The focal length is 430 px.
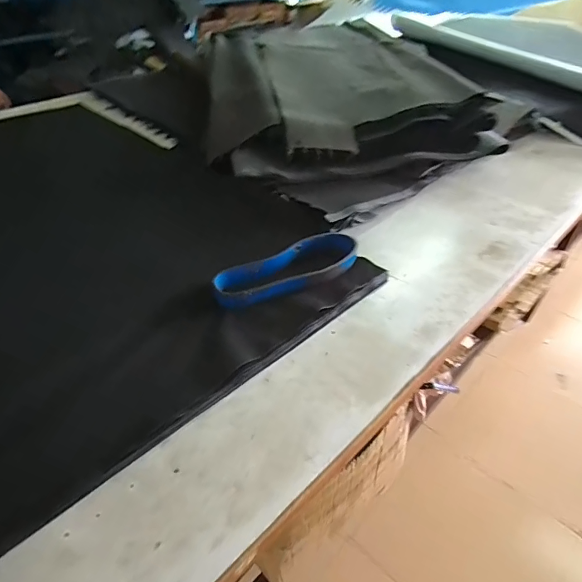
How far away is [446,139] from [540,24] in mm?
935

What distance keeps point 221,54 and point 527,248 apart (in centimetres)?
136.4

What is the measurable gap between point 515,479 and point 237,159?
4.613 ft

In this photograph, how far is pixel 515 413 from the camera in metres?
1.626

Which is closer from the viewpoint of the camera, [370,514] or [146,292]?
[146,292]

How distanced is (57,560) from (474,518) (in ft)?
4.617

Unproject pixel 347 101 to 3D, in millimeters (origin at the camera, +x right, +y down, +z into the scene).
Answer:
(166, -556, 1264)

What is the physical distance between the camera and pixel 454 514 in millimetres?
1486

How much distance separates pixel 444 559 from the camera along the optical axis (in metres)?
1.423

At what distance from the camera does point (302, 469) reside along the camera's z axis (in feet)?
1.909

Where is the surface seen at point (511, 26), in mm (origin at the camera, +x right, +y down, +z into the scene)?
(862, -1034, 1687)

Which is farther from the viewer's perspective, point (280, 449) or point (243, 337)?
point (243, 337)

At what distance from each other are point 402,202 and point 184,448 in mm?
779

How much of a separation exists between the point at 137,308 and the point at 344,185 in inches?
25.06

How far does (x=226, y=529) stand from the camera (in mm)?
526

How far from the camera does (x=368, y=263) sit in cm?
89.9

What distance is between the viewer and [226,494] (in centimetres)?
56.0

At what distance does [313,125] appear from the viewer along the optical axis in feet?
3.789

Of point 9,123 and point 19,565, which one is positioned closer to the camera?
point 19,565

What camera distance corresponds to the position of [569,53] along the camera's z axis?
61.38 inches

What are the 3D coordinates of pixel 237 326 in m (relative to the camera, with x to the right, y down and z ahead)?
(-0.092, 0.062, 0.740)

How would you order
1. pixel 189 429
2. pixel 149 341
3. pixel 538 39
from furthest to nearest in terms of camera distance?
1. pixel 538 39
2. pixel 149 341
3. pixel 189 429

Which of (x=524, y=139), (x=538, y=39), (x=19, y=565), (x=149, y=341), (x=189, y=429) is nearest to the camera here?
(x=19, y=565)
